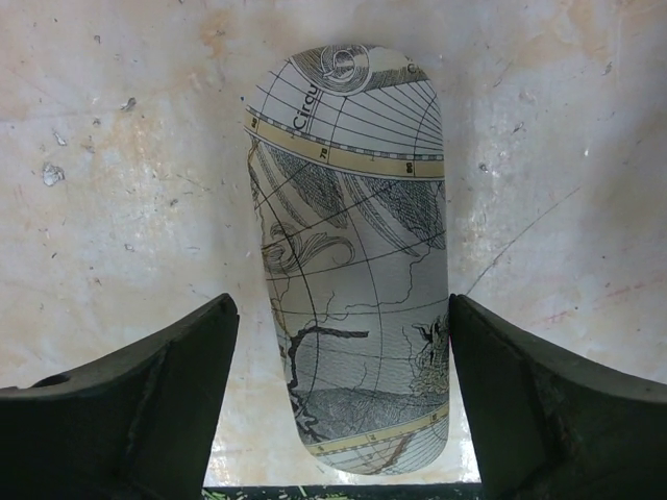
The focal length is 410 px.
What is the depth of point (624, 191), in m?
0.149
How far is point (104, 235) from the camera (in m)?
0.164
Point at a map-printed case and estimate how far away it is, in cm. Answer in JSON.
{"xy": [349, 230], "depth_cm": 11.9}
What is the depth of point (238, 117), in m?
0.146
